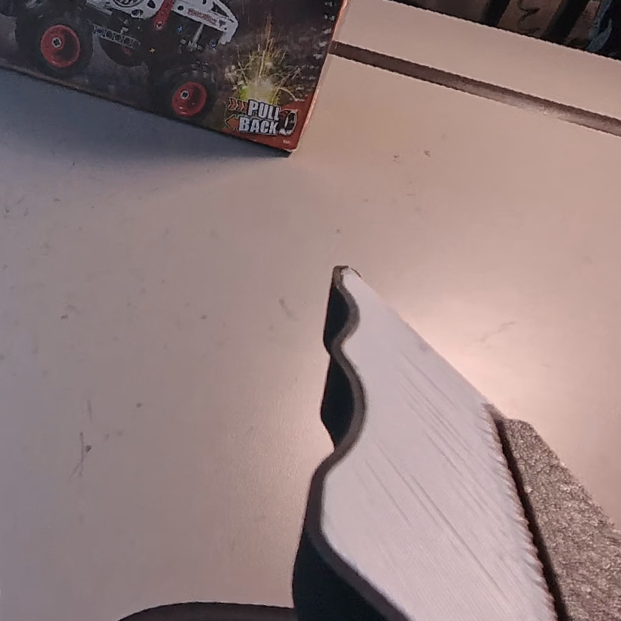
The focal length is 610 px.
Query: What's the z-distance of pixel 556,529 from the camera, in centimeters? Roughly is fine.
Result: about 8 centimeters
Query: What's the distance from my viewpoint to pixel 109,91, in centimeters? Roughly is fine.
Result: about 37 centimeters
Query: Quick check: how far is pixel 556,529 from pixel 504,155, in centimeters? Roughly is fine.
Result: about 41 centimeters
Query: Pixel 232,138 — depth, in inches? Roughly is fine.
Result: about 15 inches
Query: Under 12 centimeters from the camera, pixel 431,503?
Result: yes
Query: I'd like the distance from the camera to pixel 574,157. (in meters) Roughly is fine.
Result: about 0.49 meters
